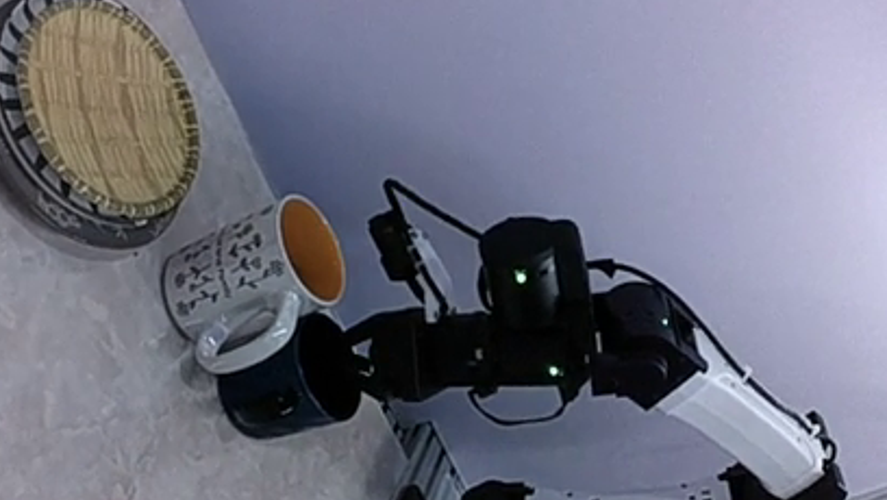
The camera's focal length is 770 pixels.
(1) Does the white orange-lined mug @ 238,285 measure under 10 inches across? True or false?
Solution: true
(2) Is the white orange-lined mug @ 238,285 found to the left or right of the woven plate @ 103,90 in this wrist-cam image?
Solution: right
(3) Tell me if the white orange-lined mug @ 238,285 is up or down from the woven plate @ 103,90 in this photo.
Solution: down
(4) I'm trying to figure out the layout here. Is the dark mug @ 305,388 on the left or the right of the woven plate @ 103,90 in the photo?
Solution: right
